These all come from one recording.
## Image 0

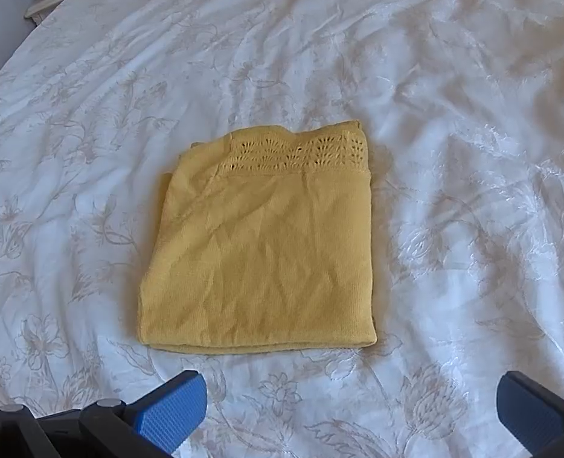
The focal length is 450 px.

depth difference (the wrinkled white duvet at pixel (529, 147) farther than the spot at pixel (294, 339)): 2.5 inches
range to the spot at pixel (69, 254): 19.0 inches
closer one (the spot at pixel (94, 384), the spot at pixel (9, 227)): the spot at pixel (94, 384)
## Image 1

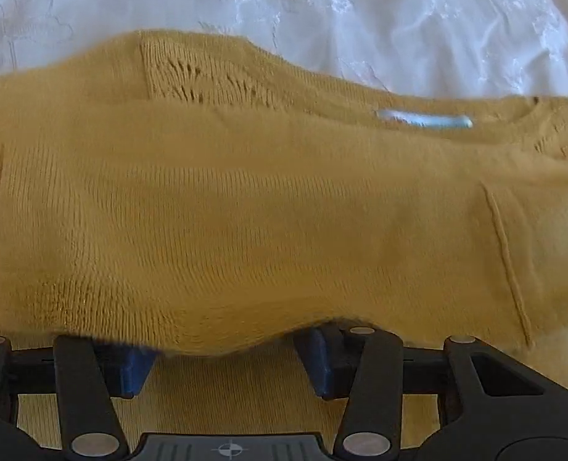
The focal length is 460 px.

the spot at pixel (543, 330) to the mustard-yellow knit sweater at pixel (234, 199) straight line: 6.0 inches
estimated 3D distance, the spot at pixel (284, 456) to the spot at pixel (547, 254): 7.3 inches
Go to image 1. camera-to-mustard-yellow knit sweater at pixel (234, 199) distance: 6.1 inches
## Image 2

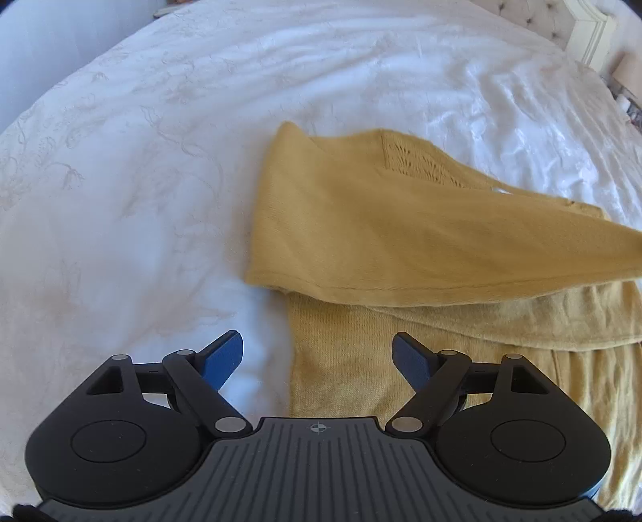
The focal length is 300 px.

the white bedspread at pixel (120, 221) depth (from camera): 8.0 inches
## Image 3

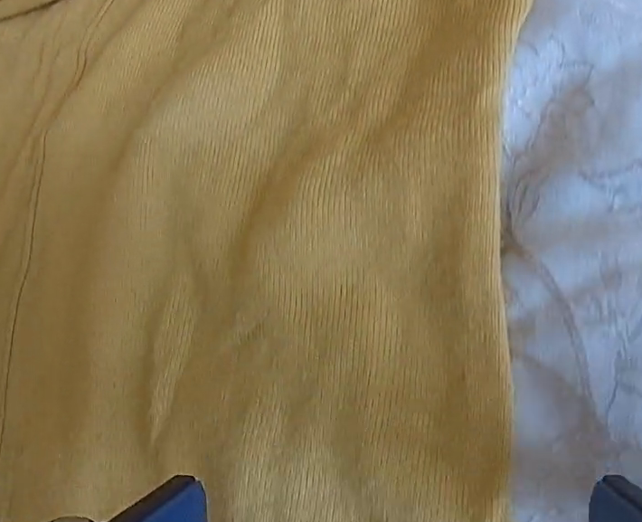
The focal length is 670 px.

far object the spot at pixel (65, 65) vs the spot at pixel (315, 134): the spot at pixel (65, 65)
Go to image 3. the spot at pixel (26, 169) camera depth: 10.5 inches
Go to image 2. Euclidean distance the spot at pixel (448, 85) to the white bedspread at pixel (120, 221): 18.2 inches
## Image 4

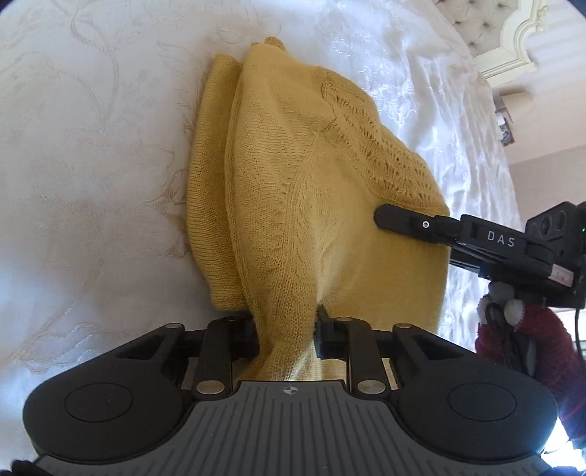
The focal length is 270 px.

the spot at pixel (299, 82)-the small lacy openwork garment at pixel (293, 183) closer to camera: the small lacy openwork garment at pixel (293, 183)
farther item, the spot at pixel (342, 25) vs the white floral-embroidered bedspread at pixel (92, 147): the spot at pixel (342, 25)
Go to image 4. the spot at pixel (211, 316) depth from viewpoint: 4.6 inches
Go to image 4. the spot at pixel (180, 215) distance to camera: 4.5 inches
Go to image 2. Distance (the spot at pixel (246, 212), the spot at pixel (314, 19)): 21.8 inches
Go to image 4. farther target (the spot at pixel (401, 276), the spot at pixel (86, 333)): the spot at pixel (401, 276)
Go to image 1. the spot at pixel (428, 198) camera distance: 7.3 inches
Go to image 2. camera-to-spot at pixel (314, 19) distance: 18.6 inches
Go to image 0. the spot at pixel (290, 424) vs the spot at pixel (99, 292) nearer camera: the spot at pixel (290, 424)
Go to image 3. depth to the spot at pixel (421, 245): 6.9 inches
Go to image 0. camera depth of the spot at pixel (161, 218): 17.4 inches
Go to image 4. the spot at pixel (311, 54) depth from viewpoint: 7.3 inches
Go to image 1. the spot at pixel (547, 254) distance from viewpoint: 7.6 inches
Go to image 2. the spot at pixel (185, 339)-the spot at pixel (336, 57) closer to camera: the spot at pixel (185, 339)
